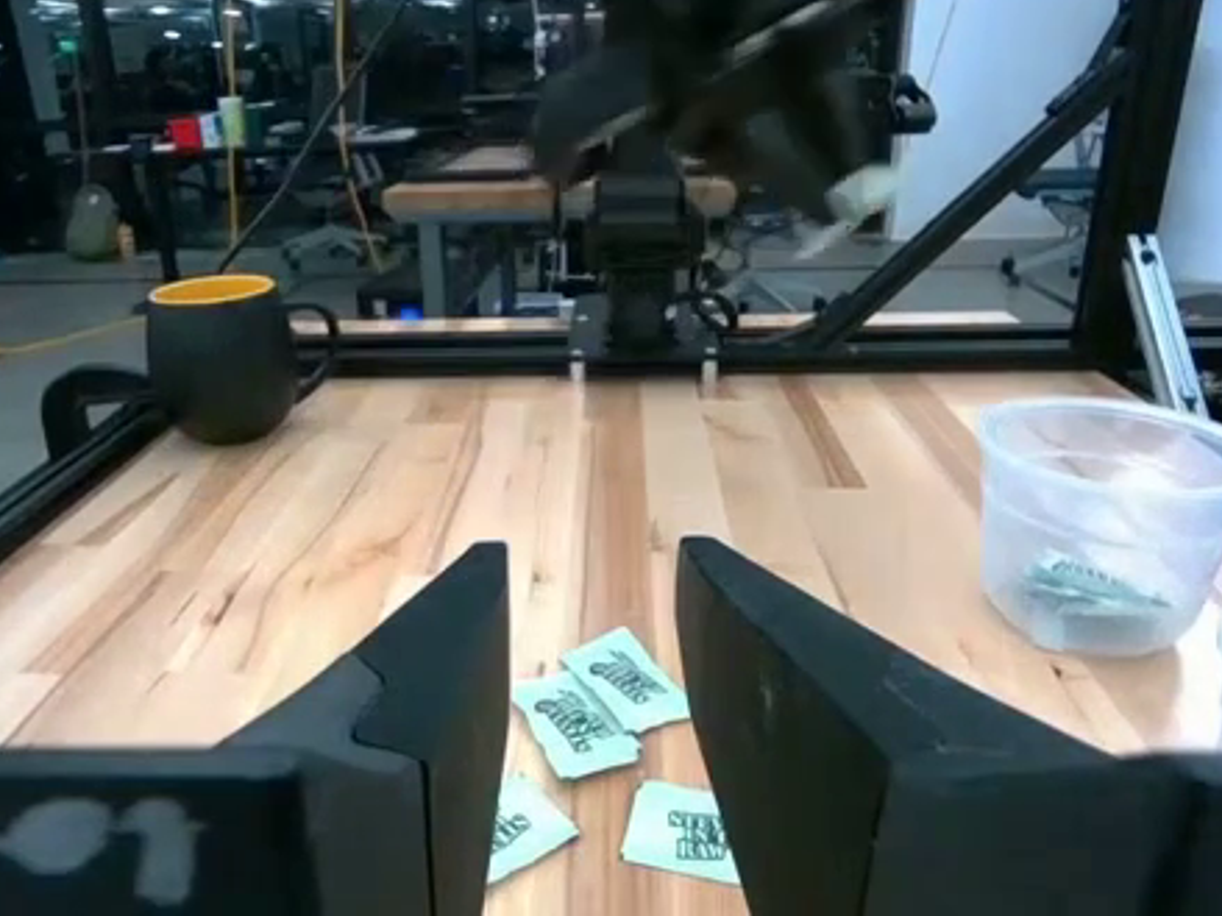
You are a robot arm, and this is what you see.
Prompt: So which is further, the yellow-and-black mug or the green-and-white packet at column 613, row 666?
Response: The yellow-and-black mug

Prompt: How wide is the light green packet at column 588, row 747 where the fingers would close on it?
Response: Roughly 3.1 cm

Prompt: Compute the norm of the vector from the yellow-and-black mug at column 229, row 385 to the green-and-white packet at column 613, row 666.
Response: Roughly 36.0 cm

